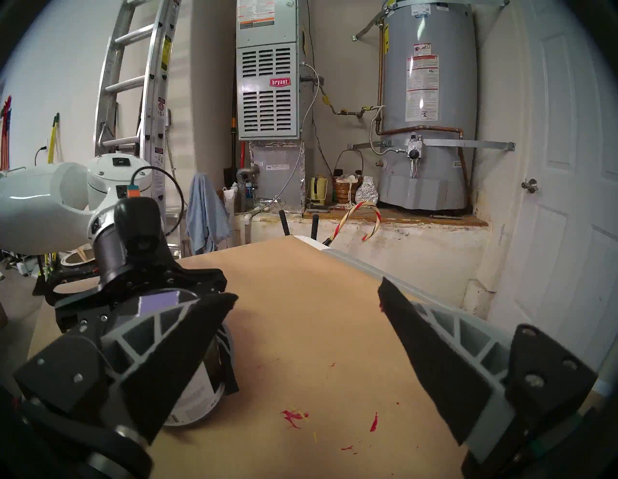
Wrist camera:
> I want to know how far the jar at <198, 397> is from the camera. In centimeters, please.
13.9
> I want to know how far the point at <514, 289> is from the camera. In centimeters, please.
106.9
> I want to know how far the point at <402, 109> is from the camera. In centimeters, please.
134.7
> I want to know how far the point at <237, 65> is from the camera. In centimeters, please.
119.9
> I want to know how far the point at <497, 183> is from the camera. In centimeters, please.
121.9
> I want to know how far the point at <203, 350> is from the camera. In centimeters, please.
8.5
